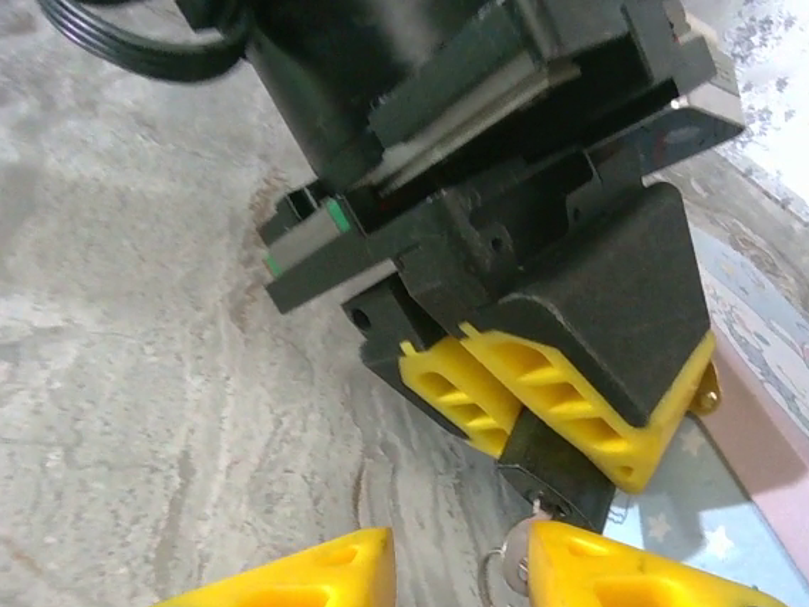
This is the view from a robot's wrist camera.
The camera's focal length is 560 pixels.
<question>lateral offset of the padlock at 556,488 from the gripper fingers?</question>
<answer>0.021 m to the right</answer>
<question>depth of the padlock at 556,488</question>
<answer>0.123 m</answer>
